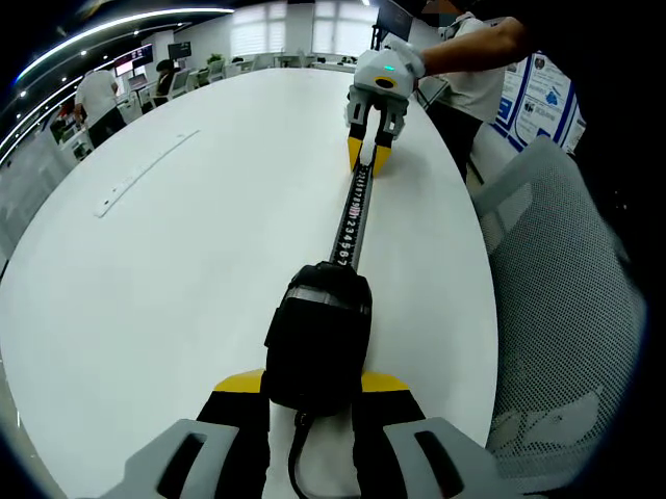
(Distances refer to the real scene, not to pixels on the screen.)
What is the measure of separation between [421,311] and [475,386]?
0.09 metres

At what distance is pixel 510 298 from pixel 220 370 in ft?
1.12

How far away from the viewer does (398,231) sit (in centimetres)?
23.2

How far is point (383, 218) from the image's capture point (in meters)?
0.24

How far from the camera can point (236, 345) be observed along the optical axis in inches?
6.25

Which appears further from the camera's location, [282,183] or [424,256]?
[282,183]

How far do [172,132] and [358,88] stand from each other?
0.51m

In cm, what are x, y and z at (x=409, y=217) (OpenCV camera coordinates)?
(10.4, -5.6, 24.5)

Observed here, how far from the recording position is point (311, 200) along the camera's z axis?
0.25 m

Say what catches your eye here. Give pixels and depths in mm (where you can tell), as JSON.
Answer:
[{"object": "case", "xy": [316, 338], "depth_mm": 92}, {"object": "grey mesh chair", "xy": [563, 280]}]

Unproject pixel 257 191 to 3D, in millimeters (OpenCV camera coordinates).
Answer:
(-82, -92, 259)

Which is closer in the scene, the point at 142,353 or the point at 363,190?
the point at 142,353

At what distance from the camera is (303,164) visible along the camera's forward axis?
29.7 centimetres

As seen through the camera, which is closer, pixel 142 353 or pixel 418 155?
pixel 142 353

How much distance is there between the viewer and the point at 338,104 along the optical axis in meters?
0.50

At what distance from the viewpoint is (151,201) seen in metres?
0.25

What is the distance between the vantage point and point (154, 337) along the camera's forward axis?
152 mm

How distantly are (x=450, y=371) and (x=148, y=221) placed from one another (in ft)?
1.27
